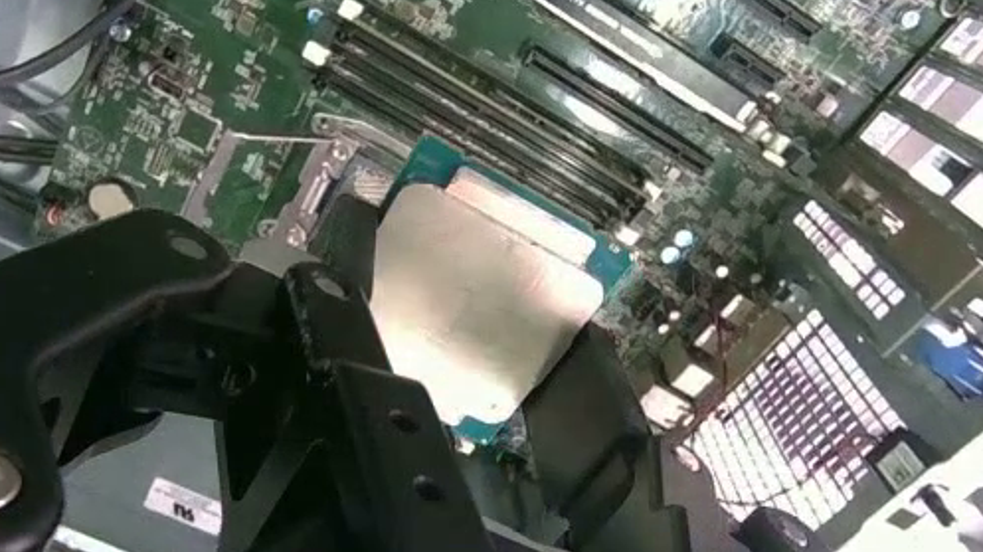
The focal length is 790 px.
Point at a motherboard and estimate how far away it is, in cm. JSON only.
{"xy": [647, 44], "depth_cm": 24.4}
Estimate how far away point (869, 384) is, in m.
0.279
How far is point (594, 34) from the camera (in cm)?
24.1
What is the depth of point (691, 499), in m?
0.106
